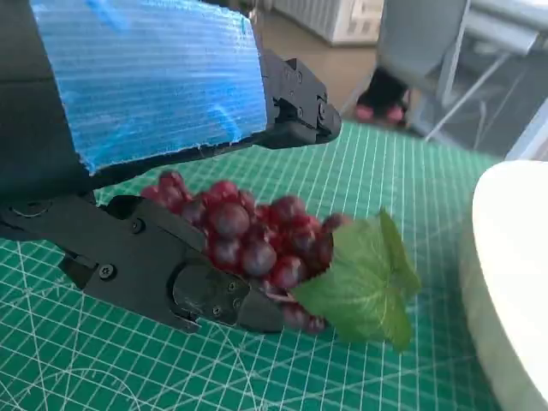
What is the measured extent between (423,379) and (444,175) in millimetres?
220

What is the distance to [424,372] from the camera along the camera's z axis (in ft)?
0.608

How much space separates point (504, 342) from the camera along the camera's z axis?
6.37 inches

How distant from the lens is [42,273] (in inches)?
7.90

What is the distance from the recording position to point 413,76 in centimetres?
152.6

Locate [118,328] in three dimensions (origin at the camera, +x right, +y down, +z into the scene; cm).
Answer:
(-8.4, 6.6, 18.3)

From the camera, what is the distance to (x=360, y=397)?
0.560 ft

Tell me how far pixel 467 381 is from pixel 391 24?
5.394ft

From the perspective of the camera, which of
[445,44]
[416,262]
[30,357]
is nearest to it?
[30,357]

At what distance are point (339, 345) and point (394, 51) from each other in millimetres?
1661

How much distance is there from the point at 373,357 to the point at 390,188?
0.167 metres

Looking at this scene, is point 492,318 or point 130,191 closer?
point 492,318

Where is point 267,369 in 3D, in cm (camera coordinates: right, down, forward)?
(-0.3, 8.5, 17.6)

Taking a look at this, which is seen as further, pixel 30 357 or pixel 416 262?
pixel 416 262

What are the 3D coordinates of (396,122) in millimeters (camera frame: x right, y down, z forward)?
(709, -490, 1913)

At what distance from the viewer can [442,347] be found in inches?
7.82

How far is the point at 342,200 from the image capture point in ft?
0.940

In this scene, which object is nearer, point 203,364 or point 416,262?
point 203,364

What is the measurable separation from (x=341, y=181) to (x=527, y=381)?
194 millimetres

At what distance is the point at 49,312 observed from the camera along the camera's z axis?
18.4 cm

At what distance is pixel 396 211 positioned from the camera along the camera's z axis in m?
0.286

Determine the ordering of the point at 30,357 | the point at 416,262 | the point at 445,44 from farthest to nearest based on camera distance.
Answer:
the point at 445,44, the point at 416,262, the point at 30,357
